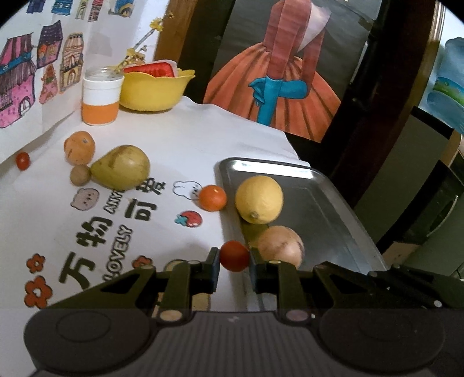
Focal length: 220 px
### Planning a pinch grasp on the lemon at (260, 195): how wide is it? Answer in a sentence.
Width-wise, the lemon at (260, 195) comes in at 5 centimetres.

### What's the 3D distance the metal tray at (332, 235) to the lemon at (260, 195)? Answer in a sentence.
The vector from the metal tray at (332, 235) to the lemon at (260, 195) has a length of 13 centimetres.

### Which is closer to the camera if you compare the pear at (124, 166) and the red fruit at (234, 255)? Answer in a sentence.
Between the pear at (124, 166) and the red fruit at (234, 255), the one that comes first in depth is the red fruit.

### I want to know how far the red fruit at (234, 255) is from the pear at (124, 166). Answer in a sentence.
distance from the red fruit at (234, 255) to the pear at (124, 166) is roughly 15 centimetres

